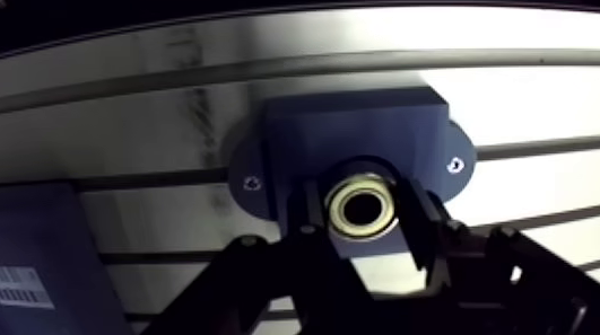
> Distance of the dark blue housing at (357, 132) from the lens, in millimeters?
173 millimeters
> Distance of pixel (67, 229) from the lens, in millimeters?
195 millimeters
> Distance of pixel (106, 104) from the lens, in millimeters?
188 millimeters
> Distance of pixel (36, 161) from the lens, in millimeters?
200 millimeters
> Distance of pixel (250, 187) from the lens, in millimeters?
200 millimeters
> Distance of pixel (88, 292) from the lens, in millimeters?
236 millimeters
